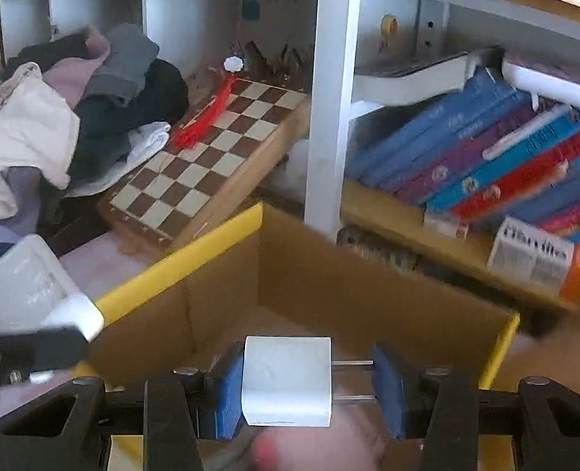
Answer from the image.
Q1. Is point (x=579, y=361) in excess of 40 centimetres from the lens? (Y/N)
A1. N

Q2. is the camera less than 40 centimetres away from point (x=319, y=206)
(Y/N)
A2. N

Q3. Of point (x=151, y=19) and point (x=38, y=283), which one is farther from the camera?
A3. Point (x=151, y=19)

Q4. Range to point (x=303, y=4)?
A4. 76.6 centimetres

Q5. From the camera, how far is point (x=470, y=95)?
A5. 46.5 centimetres

